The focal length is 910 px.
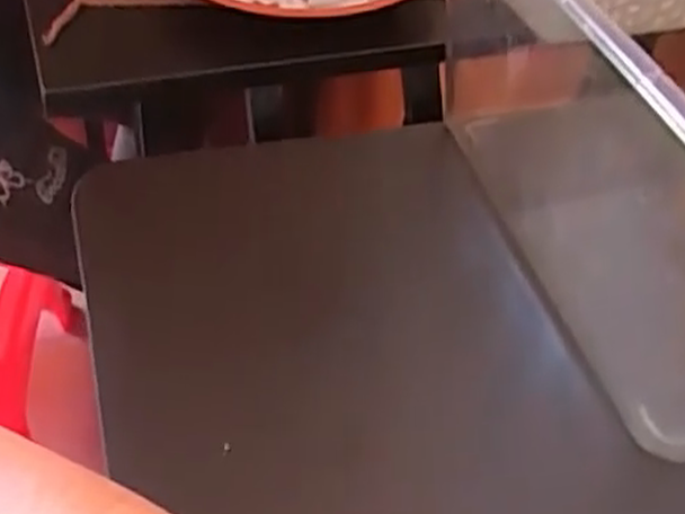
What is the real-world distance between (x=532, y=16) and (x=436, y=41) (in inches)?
4.58

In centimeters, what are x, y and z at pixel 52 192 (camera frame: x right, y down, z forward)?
(-25.9, -5.8, 79.5)

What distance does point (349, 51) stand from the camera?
1.838 ft

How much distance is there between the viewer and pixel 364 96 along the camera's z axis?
61.0cm

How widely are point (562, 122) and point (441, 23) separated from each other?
0.324 ft

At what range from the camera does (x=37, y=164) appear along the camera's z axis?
2.621 feet

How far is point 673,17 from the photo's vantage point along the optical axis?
62.0 cm

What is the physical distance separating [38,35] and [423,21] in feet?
0.787

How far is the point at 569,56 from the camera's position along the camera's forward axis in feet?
2.082

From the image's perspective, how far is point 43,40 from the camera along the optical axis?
21.33 inches

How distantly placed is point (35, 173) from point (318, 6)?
0.338m

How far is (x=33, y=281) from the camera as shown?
52.13 inches

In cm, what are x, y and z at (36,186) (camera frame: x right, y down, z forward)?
(-27.3, -6.3, 79.3)

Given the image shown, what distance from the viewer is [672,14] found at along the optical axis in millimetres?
619

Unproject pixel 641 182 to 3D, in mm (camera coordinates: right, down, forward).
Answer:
(193, -48, 601)

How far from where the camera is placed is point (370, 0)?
0.598 meters
